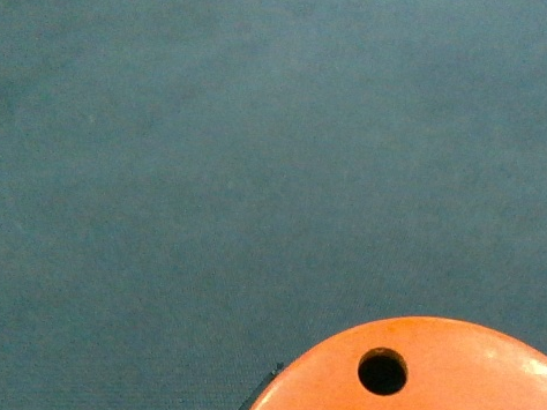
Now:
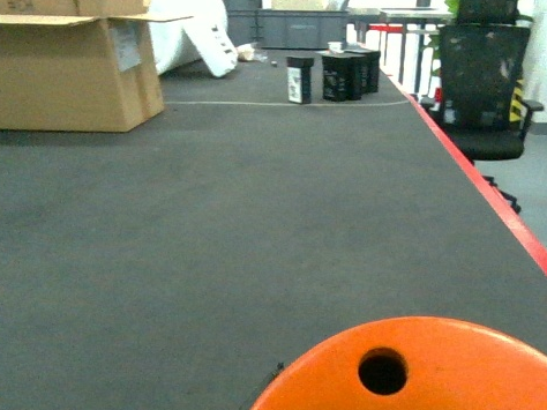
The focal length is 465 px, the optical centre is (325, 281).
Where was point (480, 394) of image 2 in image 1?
moved
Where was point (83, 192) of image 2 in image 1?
[74, 59]
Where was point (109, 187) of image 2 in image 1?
[110, 50]
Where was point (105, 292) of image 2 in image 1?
[123, 236]
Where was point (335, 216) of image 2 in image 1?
[469, 85]
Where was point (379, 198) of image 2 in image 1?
[525, 53]
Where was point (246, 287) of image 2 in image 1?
[365, 219]
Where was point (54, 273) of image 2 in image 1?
[36, 199]
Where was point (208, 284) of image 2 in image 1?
[297, 216]
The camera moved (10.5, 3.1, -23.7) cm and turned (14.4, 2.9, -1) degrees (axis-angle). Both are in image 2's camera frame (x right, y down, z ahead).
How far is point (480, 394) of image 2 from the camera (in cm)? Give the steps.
Same point in image 1: it moved, so can't triangulate
Depth by eye ≈ 7.6 cm
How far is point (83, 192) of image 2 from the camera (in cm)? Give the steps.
Same point in image 1: (74, 59)
Lens distortion: small
Corrected for the turn = (74, 59) rotated by (-14.4, -2.9, 1) degrees = (68, 181)
Disparity in x = 68 − 83 = -15 px
Pixels from centre = 68 − 325 = -257 px
Depth = (focal length × move right − pixels from centre × move ahead) / disparity = (465 × 10.5 − (-257) × (-23.7)) / (-15) = (4882.5 − 6090.9) / (-15) = -1208.4 / (-15) = 80.6 cm
